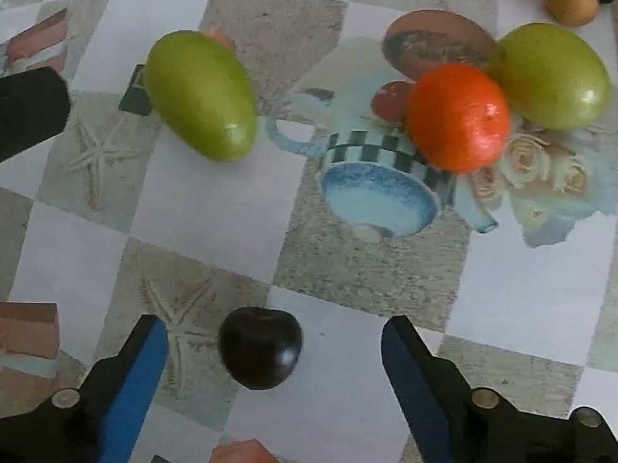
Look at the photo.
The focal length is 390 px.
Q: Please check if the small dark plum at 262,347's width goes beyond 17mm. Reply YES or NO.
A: YES
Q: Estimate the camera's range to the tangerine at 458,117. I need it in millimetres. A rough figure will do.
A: 107mm
